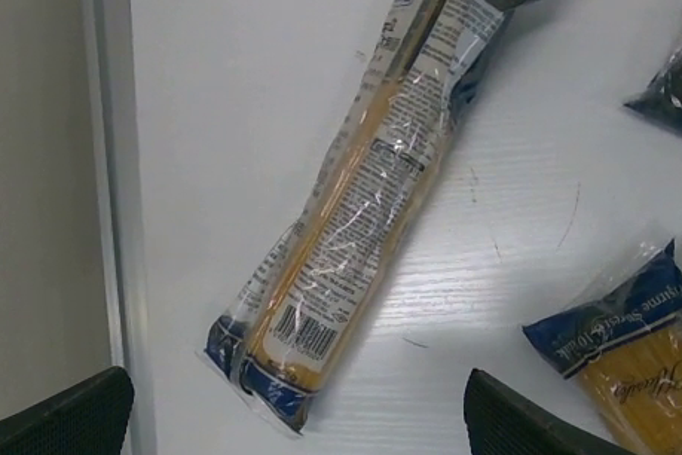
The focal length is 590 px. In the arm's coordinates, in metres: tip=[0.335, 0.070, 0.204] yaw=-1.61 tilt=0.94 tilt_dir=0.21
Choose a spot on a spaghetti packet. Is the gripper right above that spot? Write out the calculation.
Spaghetti packet: pixel (672, 399)
Where the gripper would land: (418, 348)
Offset right in the picture ≈ 0.120 m
Offset up in the picture ≈ -0.019 m
Picture right, in the arm's axes = (cos(yaw), sin(yaw)) = (cos(-1.61), sin(-1.61)) = (-0.039, -0.999)
Picture up, in the arm's axes = (-sin(yaw), cos(yaw)) = (0.999, -0.039)
Move = offset right · picture right + offset up · picture up = 0.120 · (-0.039, -0.999) + (-0.019) · (0.999, -0.039) = (-0.024, -0.119) m
New position = tip + move = (0.335, 0.070) + (-0.024, -0.119) = (0.311, -0.049) m
Distance to move = √((-0.024)² + (-0.119)²) = 0.121 m
Lined up (within 0.02 m)? 0.121 ≥ 0.02, so no
